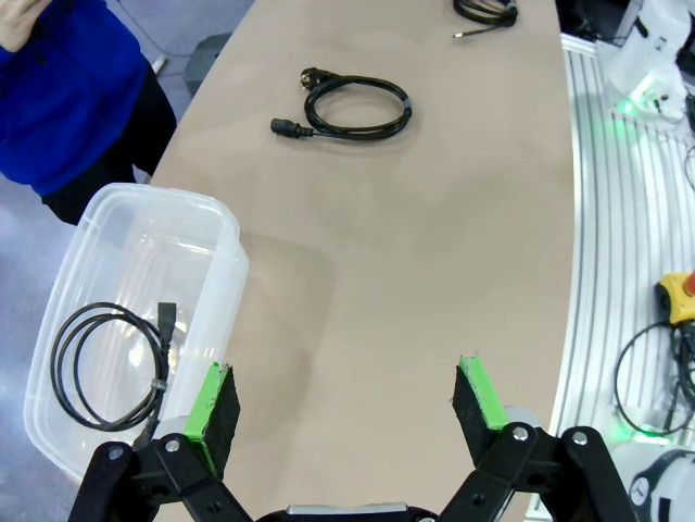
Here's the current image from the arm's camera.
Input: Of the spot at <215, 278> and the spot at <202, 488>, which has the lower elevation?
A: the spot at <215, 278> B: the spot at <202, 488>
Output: A: the spot at <215, 278>
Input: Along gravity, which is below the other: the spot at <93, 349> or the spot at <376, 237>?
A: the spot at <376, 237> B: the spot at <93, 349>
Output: A: the spot at <376, 237>
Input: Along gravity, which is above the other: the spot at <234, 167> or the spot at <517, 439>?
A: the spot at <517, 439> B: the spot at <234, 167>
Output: A: the spot at <517, 439>
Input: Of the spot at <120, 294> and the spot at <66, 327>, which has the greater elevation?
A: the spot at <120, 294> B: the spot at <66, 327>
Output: B: the spot at <66, 327>
